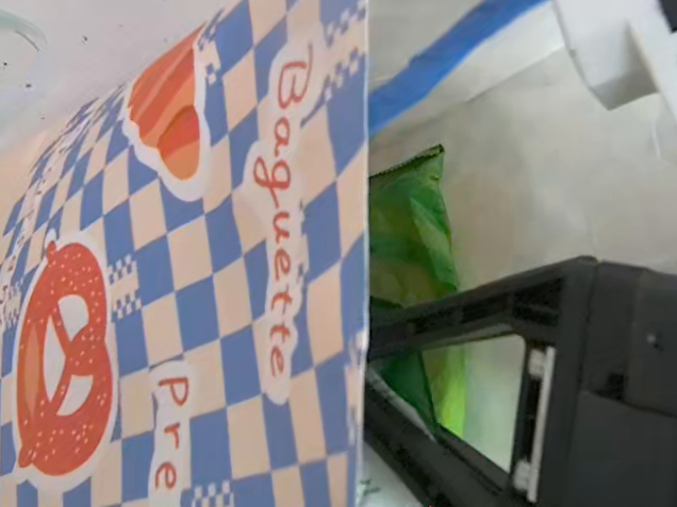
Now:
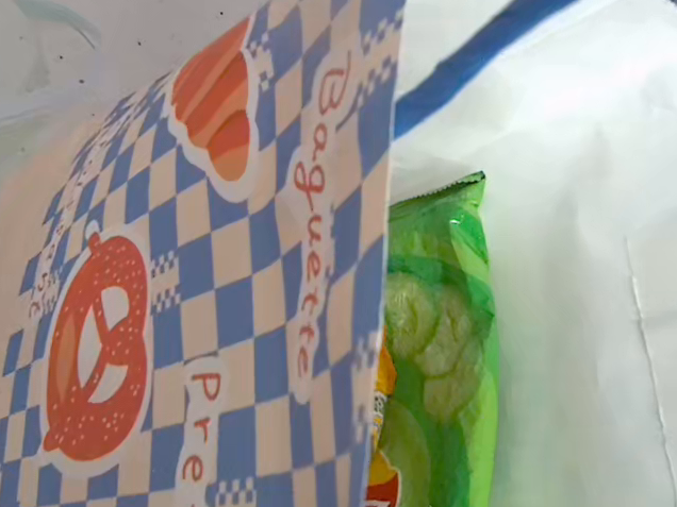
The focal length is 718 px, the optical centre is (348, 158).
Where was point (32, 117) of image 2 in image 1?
out of view
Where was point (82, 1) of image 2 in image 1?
[22, 3]
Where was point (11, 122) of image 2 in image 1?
out of view
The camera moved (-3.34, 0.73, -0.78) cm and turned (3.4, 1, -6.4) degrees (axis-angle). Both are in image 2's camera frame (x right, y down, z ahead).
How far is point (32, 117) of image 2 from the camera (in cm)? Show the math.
In image 1: out of view, so can't triangulate
Depth ≈ 41.7 cm
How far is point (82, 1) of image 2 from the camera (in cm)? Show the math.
In image 1: (22, 3)
Lens distortion: small, but non-square pixels can throw off triangulation
Depth ≈ 47.3 cm
